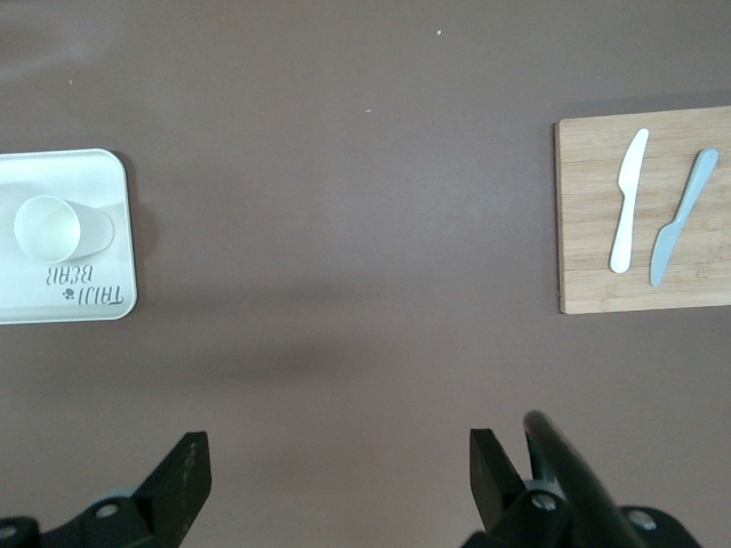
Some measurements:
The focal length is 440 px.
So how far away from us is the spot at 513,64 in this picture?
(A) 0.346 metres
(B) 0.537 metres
(B) 0.537 metres
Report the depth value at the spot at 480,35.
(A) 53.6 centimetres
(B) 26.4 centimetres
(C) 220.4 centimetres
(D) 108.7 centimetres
(A) 53.6 centimetres
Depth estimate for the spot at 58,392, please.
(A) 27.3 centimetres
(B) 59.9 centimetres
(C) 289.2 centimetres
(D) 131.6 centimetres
(B) 59.9 centimetres
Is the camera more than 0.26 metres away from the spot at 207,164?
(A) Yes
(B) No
(A) Yes
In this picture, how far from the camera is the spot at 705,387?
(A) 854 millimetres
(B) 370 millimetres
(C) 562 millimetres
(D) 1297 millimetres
(C) 562 millimetres
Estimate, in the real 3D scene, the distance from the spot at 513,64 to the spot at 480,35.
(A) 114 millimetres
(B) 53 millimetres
(B) 53 millimetres
